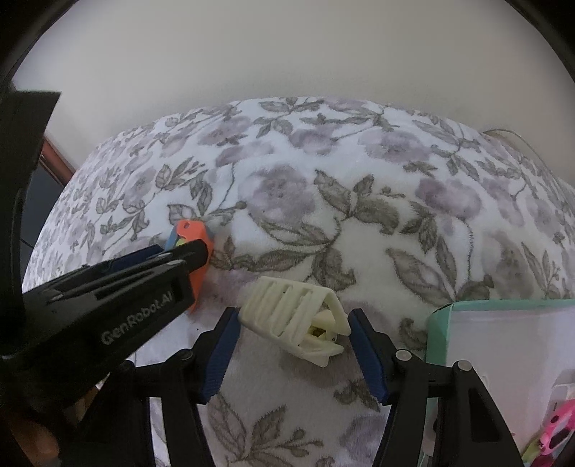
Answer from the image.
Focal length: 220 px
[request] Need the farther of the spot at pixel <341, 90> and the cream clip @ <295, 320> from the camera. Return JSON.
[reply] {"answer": "spot at pixel <341, 90>"}
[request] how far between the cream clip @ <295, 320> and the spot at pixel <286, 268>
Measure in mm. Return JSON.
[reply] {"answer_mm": 61}
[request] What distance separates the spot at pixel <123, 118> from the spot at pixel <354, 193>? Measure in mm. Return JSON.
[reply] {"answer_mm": 647}
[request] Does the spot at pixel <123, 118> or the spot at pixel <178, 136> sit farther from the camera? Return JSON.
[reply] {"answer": "spot at pixel <123, 118>"}
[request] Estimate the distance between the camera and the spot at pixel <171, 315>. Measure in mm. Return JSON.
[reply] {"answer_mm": 70}
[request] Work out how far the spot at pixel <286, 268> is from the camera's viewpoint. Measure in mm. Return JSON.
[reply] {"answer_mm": 152}
